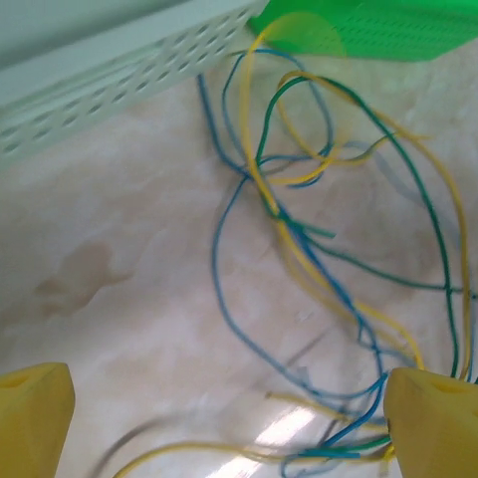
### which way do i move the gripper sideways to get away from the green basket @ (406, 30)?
Left.

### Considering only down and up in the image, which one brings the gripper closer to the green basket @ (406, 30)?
Up.

